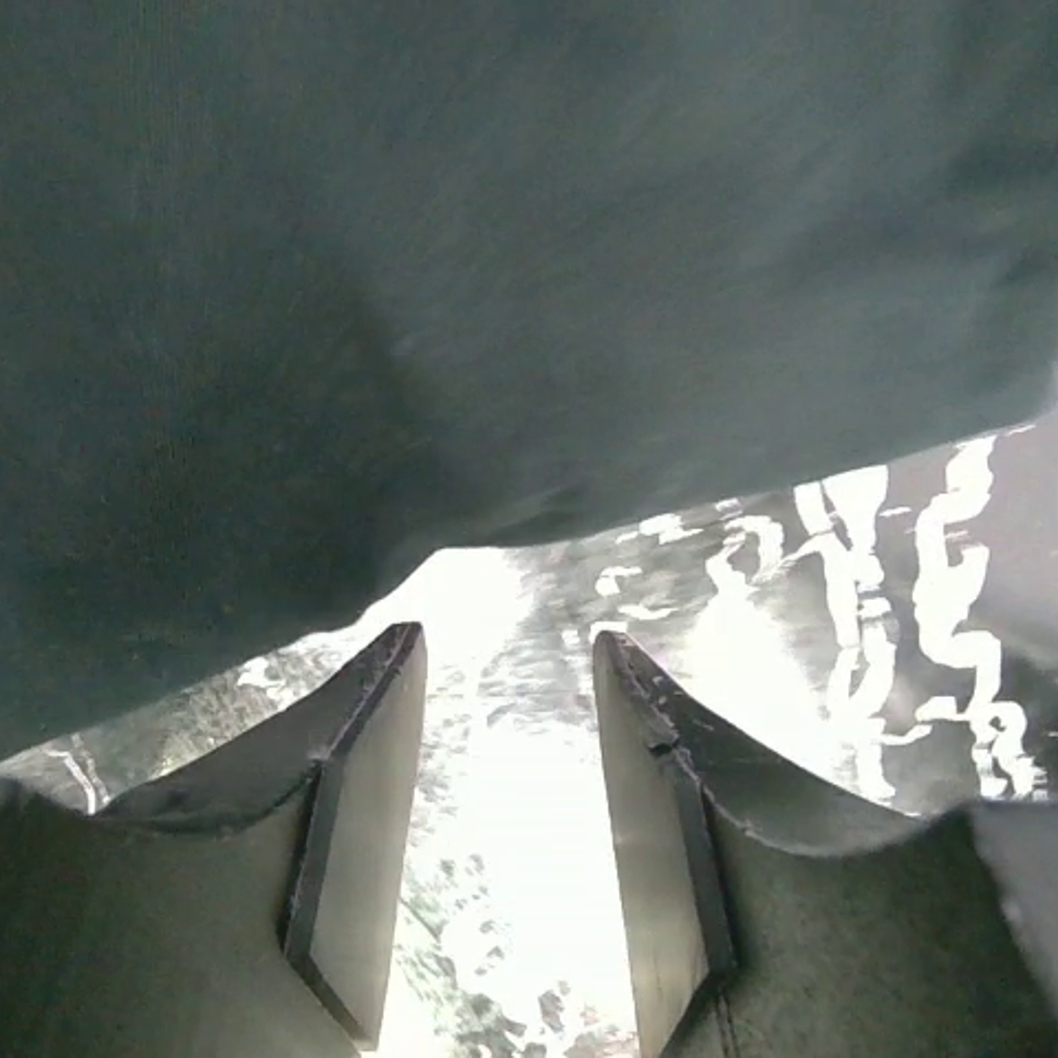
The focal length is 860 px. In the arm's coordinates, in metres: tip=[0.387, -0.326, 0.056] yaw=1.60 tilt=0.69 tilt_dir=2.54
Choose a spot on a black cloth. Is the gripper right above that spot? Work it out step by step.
Black cloth: at (223, 307)
Going straight down, the gripper lands at: (431, 574)
Gap right in the picture ~ -0.041 m
Gap up in the picture ~ 0.058 m
Picture right, in the arm's axes = (cos(yaw), sin(yaw)) = (cos(1.60), sin(1.60)) = (-0.029, 1.000)
Picture up, in the arm's axes = (-sin(yaw), cos(yaw)) = (-1.000, -0.029)
Move = gap right * picture right + gap up * picture up = -0.041 * (-0.029, 1.000) + 0.058 * (-1.000, -0.029) = (-0.057, -0.043) m
New position = tip + move = (0.387, -0.326) + (-0.057, -0.043) = (0.330, -0.369) m
Distance to move = sqrt((-0.057)**2 + (-0.043)**2) = 0.071 m
Lined up (within 0.02 m)? 0.071 >= 0.02, so no
